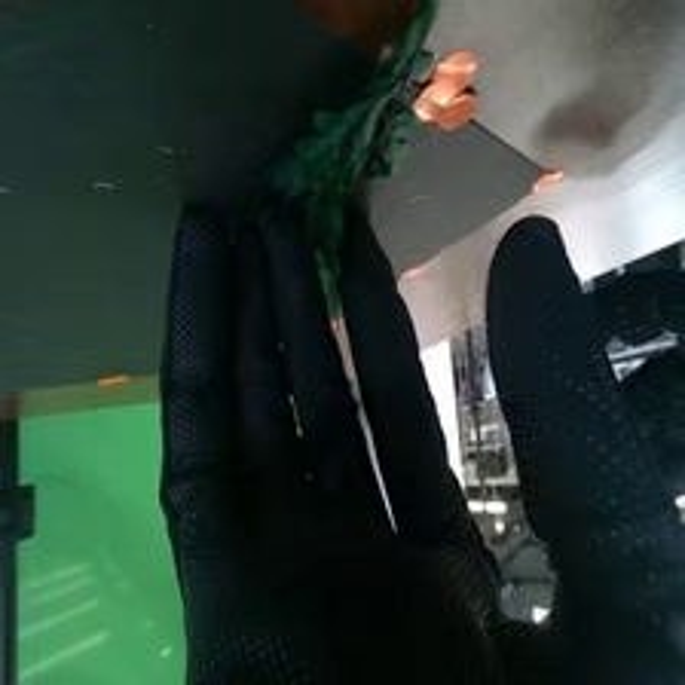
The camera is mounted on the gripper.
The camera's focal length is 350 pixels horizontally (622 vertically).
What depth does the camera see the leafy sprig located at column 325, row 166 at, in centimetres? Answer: 9.7 centimetres
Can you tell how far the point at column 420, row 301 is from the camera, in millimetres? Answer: 290 millimetres
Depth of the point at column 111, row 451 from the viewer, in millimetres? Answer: 1130 millimetres
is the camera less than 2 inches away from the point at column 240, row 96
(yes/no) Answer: no
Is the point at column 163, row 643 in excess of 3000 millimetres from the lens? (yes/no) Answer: no
